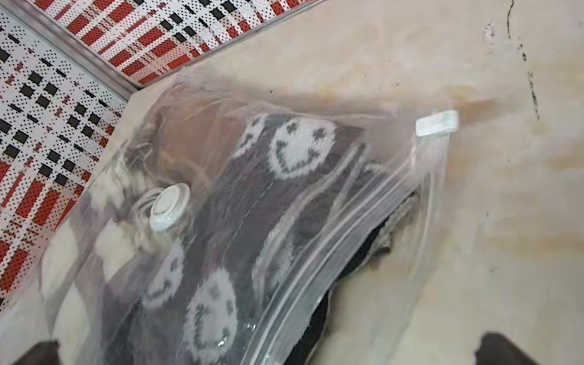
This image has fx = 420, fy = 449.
Query: Looking at this photo, what's the depth of the spot at [34, 128] in millimeters? Number only.
Result: 784
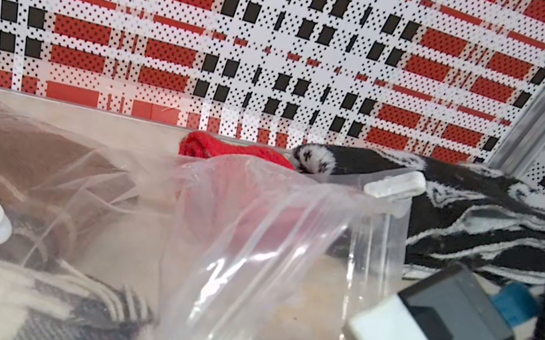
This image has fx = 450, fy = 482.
Query: Looking at this photo, what's the depth of the spot at [462, 206] in millimeters? Number only.
Result: 517
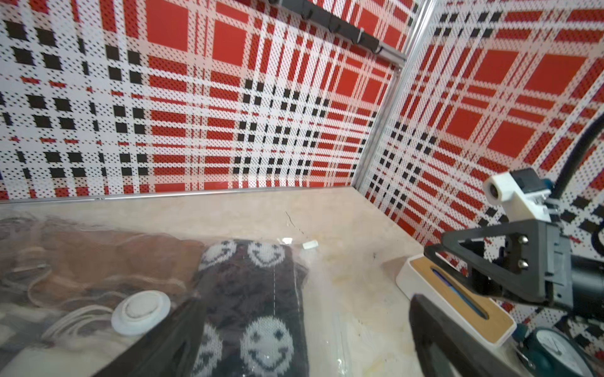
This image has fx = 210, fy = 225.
Query: Looking at this photo, what's the depth of the spot at [128, 119] in millimeters? Number only.
Result: 449
